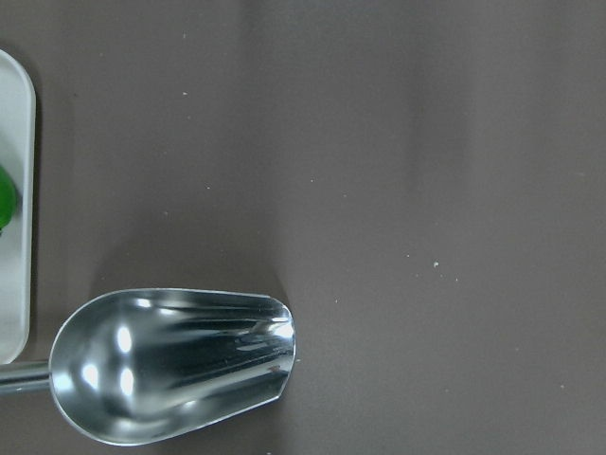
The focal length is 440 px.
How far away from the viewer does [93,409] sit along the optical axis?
27.2 cm

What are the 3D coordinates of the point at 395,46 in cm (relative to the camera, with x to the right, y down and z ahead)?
(5.9, -11.5, 28.2)

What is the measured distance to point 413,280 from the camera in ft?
0.96

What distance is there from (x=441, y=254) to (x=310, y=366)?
118 millimetres

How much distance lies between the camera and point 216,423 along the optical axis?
1.011ft

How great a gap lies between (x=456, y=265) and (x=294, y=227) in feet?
0.37

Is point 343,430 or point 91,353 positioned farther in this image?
point 343,430

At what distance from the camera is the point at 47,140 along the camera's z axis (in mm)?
296

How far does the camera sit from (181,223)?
0.976 ft

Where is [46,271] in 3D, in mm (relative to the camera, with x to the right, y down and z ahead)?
(-179, 32, 304)

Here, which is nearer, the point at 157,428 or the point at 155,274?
the point at 157,428

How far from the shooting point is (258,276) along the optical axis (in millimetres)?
299

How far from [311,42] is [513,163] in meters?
0.15

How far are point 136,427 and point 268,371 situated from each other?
89 mm

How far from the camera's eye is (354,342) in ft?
0.98

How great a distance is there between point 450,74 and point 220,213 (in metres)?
0.18

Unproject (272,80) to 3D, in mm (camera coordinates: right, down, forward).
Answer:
(-21, -96, 287)

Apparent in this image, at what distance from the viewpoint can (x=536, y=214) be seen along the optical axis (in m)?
0.29

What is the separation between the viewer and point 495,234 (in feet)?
0.95

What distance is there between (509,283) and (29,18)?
0.36 m

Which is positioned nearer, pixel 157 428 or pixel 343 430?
pixel 157 428
